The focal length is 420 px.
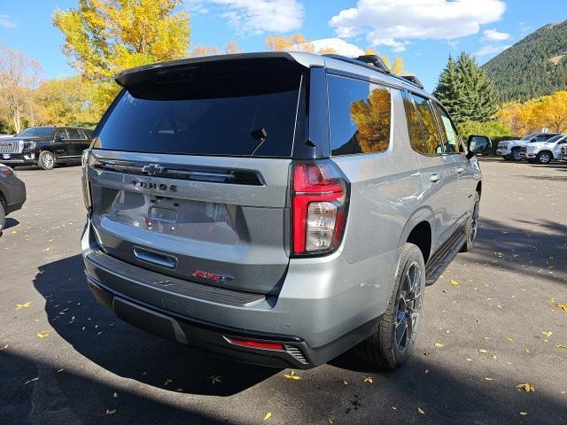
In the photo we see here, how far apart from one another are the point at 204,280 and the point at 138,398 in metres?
0.99

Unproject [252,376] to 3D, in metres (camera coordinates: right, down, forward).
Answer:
(-0.21, 1.10, 2.81)

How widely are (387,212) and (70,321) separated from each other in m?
2.85

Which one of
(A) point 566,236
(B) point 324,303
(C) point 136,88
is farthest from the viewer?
(A) point 566,236

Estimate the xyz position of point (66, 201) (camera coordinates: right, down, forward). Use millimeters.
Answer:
(-4999, -256, 9656)

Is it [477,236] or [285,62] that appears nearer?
[285,62]

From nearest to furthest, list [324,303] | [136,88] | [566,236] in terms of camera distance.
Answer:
[324,303] → [136,88] → [566,236]

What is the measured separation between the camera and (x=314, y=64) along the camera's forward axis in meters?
2.13

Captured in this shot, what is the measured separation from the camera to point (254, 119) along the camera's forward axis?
214 centimetres

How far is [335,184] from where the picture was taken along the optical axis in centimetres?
197

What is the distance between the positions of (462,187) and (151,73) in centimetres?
335

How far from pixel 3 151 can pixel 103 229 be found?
16.2m

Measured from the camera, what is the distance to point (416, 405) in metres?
2.49

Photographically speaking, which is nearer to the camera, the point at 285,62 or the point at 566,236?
the point at 285,62

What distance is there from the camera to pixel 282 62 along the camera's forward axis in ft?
6.89

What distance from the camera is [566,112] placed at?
139 feet

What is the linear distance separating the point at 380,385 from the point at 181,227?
1623 mm

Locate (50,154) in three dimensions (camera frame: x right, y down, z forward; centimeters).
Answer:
(-944, -235, 1692)

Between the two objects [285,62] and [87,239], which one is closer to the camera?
[285,62]

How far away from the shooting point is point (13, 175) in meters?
6.90

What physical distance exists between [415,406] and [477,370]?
667 millimetres

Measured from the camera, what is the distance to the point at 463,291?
4.28 m

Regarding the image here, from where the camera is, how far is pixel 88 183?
2.81 meters
